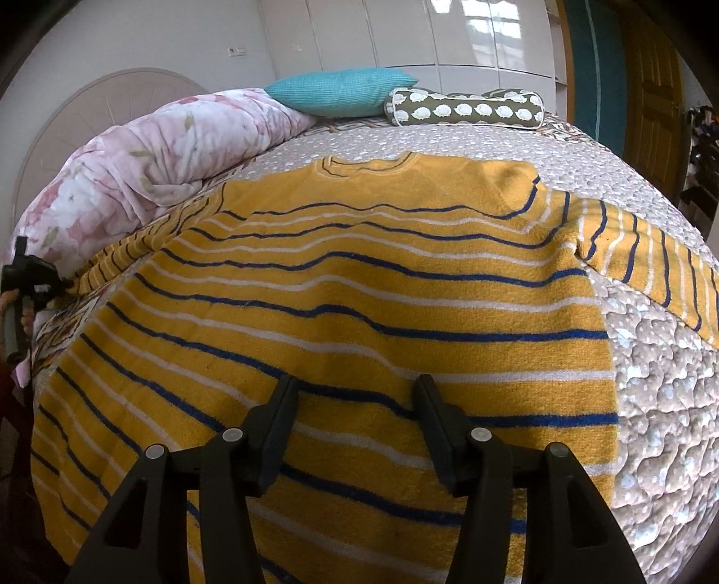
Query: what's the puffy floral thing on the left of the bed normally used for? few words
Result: keeping warm in bed
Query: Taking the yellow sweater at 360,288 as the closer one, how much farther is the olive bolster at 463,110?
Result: 350 millimetres
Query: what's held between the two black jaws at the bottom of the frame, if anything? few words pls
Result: nothing, jaws are open
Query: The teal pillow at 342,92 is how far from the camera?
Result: 594 millimetres
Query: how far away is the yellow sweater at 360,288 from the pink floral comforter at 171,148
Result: 570 millimetres
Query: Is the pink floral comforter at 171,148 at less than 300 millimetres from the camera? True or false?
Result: False
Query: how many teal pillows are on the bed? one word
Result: one
